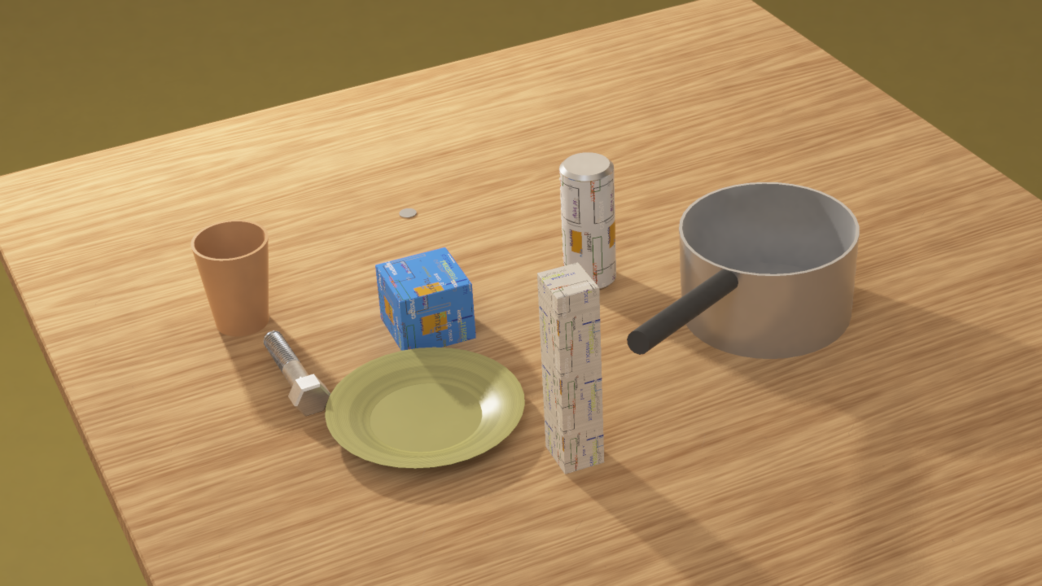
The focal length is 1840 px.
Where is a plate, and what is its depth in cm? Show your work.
Pixel: (424, 407)
Edges: (326, 407), (523, 407)
Apparent size = 523 - 326 = 197 px
True size: about 18.0 cm
Depth = focal length * true size / apparent size = 1840 * 18.0 / 197 = 168.1 cm
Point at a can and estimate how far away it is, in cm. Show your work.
Pixel: (588, 216)
Edges: (562, 222), (615, 220)
Apparent size = sqrt((615 - 562)^2 + (222 - 220)^2) = 53 px
True size: about 5.2 cm
Depth = focal length * true size / apparent size = 1840 * 5.2 / 53 = 180.5 cm
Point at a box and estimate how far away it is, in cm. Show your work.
Pixel: (571, 366)
Edges: (542, 370), (601, 367)
Apparent size = sqrt((601 - 542)^2 + (370 - 367)^2) = 59 px
True size: about 5.2 cm
Depth = focal length * true size / apparent size = 1840 * 5.2 / 59 = 162.2 cm
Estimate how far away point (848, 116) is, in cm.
212.4
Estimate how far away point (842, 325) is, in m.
1.756
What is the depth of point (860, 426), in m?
1.645
